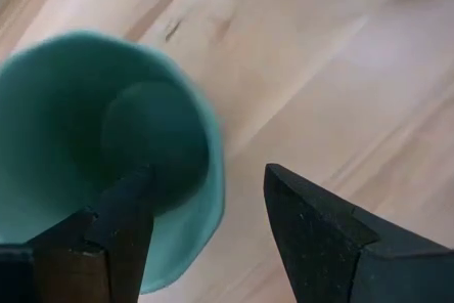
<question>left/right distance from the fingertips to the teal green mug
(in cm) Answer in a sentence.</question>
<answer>Taken left-right from the claw, the teal green mug is located 7.2cm to the left.</answer>
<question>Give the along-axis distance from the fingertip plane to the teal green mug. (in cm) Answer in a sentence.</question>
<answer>Along the tool axis, the teal green mug sits beyond the tool tip by 2.9cm.</answer>
